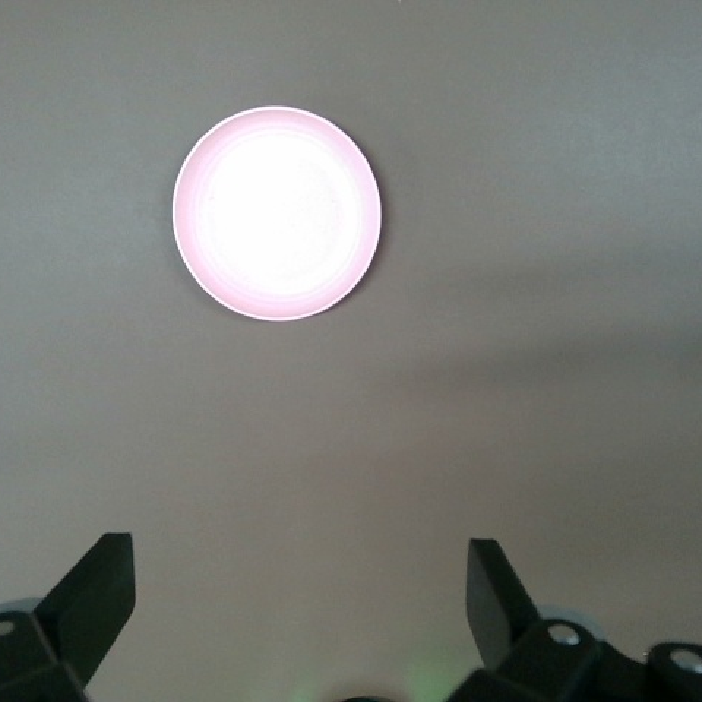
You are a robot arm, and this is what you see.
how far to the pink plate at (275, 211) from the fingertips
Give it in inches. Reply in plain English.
Approximately 17.3 inches.
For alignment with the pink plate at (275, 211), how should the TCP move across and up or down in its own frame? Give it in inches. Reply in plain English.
It's 1.9 inches left and 6.7 inches up.
